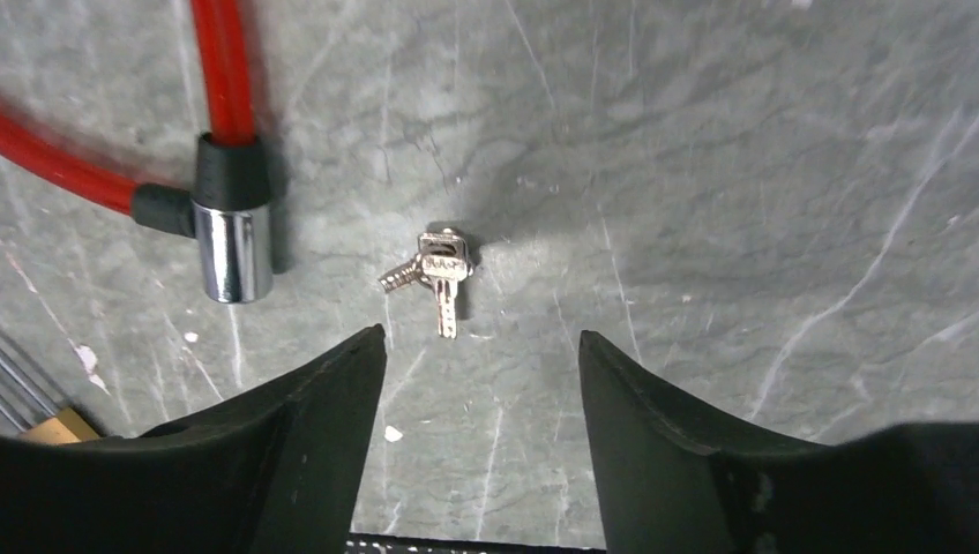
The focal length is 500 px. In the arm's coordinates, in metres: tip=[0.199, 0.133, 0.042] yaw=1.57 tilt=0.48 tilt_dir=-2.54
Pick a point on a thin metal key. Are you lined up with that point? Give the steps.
Thin metal key: at (447, 264)
Where the gripper would land: (510, 284)
Gap right in the picture ≈ -0.023 m
Gap up in the picture ≈ 0.006 m
Picture right, in the arm's axes = (cos(yaw), sin(yaw)) = (cos(1.57), sin(1.57)) = (0.001, 1.000)
Picture up, in the arm's axes = (-sin(yaw), cos(yaw)) = (-1.000, 0.001)
Move = gap right × picture right + gap up × picture up = -0.023 × (0.001, 1.000) + 0.006 × (-1.000, 0.001) = (-0.006, -0.023) m
Goal = tip + move = (0.199, 0.133) + (-0.006, -0.023) = (0.193, 0.110) m
Length of the move = √((-0.006)² + (-0.023)²) = 0.024 m
Lined up (within 0.02 m)? 0.024 ≥ 0.02, so no
